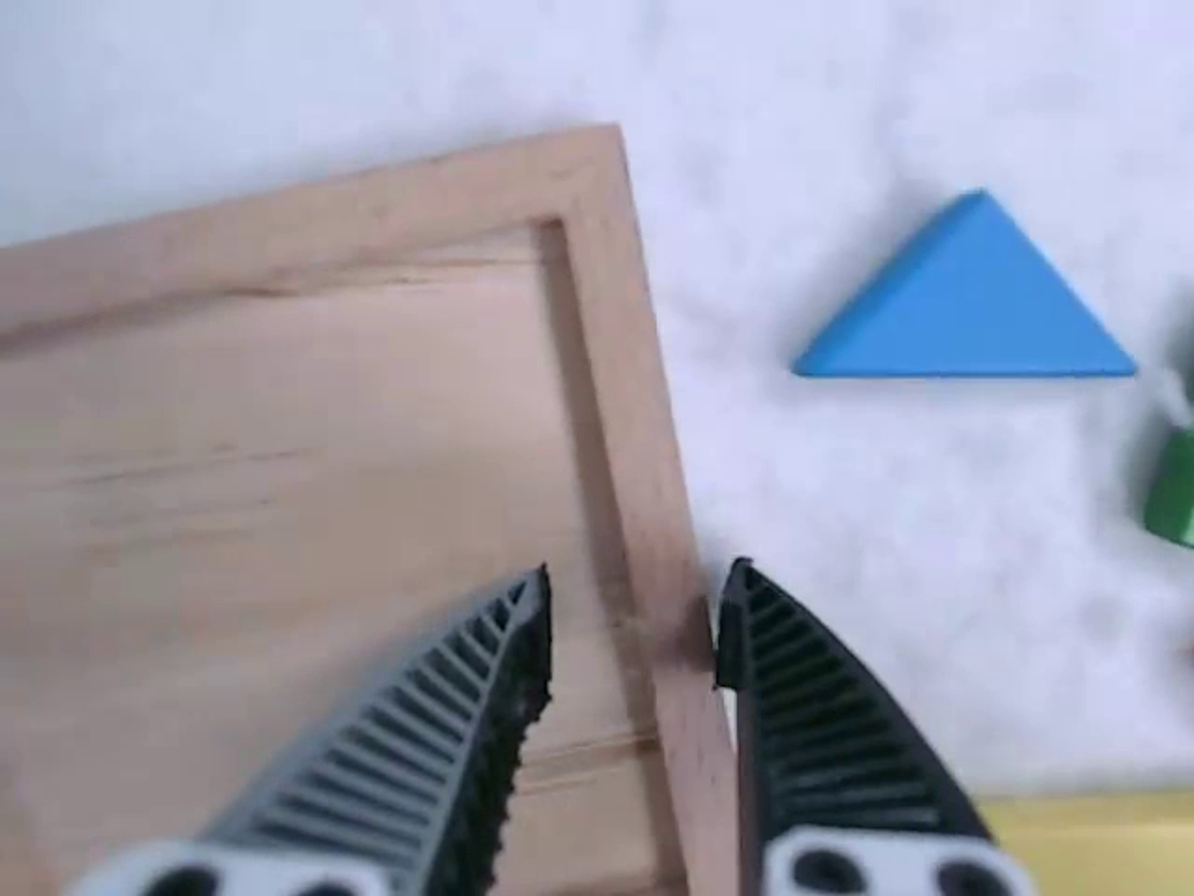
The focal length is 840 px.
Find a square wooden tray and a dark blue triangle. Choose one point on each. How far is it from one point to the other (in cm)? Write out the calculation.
Square wooden tray: pixel (305, 411), depth ≈ 11.6 cm
Dark blue triangle: pixel (967, 303), depth ≈ 11.4 cm
Offset in the image plane ≈ 9.1 cm
Depth offset = 11.6 - 11.4 = 0.2 cm
Straight-line distance = √(offset in the image plane² + depth offset²) = √(9.1² + 0.2²) = 9.1 cm
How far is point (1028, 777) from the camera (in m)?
0.137
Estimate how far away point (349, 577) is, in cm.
12.1
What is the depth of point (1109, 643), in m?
0.134
